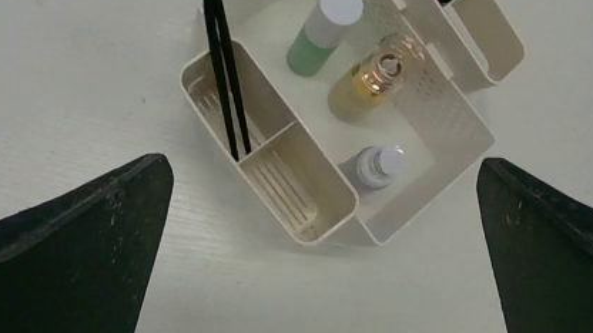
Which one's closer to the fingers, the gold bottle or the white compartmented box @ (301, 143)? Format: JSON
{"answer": "white compartmented box"}

